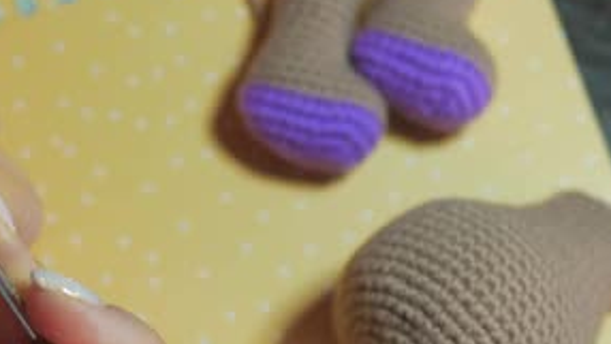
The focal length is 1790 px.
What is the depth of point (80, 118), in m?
0.388
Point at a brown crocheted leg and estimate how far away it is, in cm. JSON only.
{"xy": [312, 67], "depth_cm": 37.1}
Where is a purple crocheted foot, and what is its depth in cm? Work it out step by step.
Position in the image: (310, 127)
Edge pixels: (240, 105), (374, 146)
Span in pixels = sqrt((374 - 240)^2 + (146 - 105)^2) = 140 px
True span ≈ 2.9 cm
Depth = focal length * true span / span in pixels = 1790 * 2.9 / 140 = 37.1 cm
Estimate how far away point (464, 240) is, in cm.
34.0
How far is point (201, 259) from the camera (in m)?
0.379
